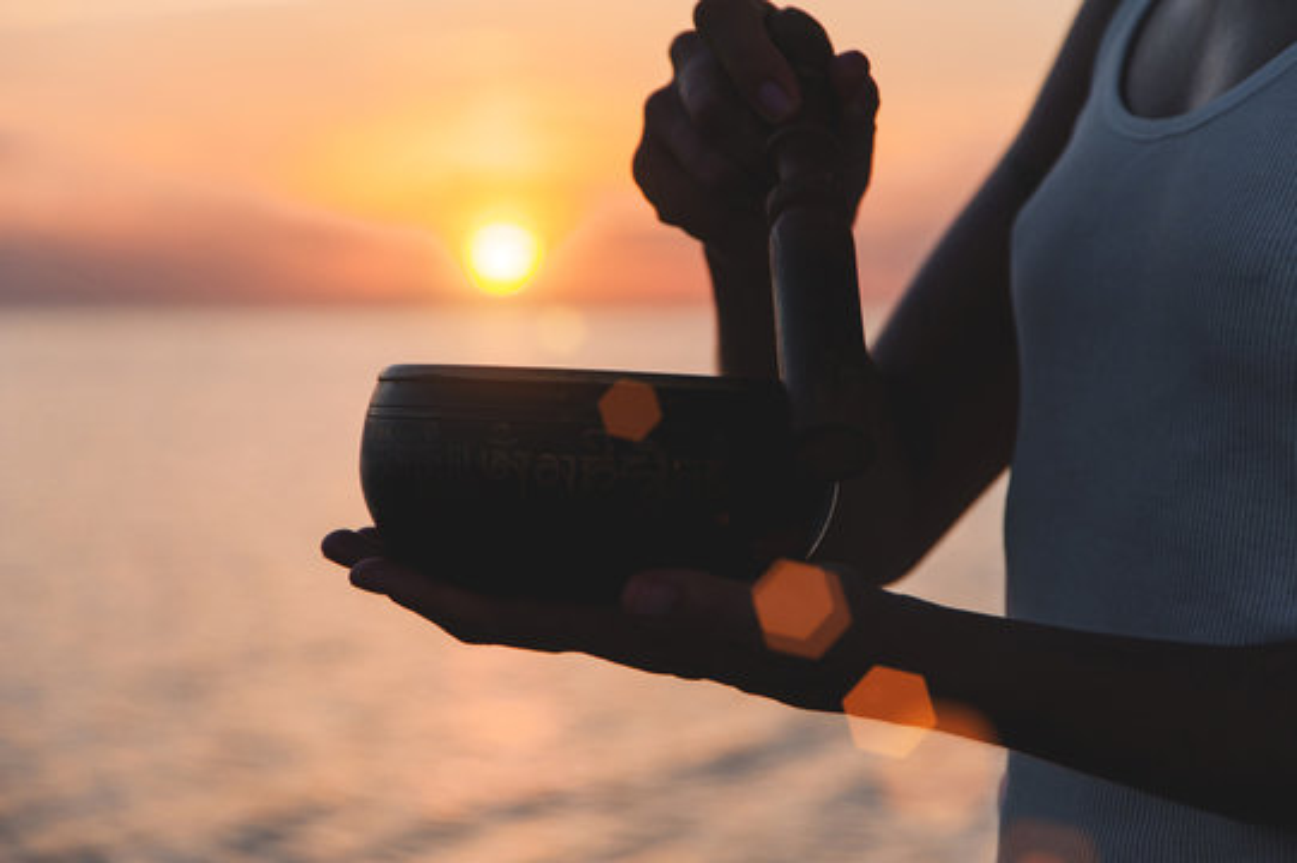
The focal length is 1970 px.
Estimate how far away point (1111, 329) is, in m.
0.836
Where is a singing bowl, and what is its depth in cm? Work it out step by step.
Position in the image: (581, 475)
Opposite edges: (360, 466), (830, 490)
Size in pixels = sqrt((830 - 360)**2 + (490 - 466)**2) = 471 px
Real size ~ 15.3 cm
Depth = focal length * real size / size in pixels = 1970 * 15.3 / 471 = 64.0 cm
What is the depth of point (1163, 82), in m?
0.879
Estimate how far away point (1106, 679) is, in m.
0.630
